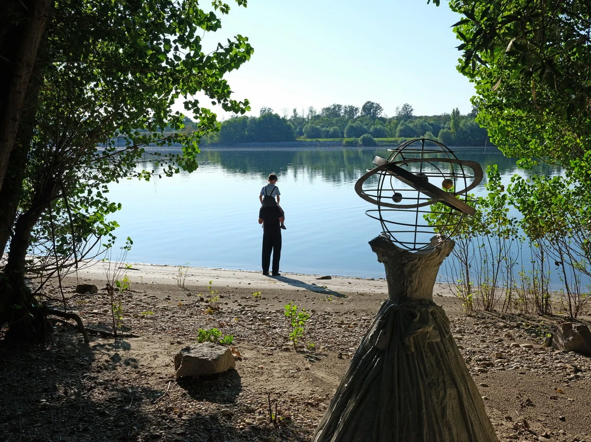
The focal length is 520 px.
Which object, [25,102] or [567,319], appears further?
[567,319]

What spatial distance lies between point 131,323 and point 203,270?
645 centimetres

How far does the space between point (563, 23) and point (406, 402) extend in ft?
13.1

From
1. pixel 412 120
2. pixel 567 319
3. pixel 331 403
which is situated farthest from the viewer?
pixel 412 120

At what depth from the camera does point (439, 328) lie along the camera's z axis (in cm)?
290

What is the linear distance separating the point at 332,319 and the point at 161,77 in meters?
4.01

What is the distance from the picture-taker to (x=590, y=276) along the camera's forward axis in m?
7.25

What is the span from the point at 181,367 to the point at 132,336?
63.6 inches

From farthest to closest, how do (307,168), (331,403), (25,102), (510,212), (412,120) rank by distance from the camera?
(412,120) > (307,168) > (510,212) > (25,102) > (331,403)

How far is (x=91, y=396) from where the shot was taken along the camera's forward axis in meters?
4.54

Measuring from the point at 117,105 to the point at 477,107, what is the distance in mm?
5292

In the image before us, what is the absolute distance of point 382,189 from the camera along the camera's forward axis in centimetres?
319

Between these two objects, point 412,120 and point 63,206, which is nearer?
point 63,206

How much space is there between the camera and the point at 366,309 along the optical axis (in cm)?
807

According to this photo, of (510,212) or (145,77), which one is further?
(510,212)

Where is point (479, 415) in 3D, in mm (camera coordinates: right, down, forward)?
(1060, 1120, 2992)

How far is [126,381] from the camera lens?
4871 millimetres

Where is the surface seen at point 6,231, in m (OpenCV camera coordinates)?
(-2.88, 0.10, 5.17)

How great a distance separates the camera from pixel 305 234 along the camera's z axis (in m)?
19.4

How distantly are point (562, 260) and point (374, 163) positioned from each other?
16.7 feet

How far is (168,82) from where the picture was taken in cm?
573

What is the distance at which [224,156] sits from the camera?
2771 inches

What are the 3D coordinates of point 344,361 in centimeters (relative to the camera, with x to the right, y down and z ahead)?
(54, 157, 579)
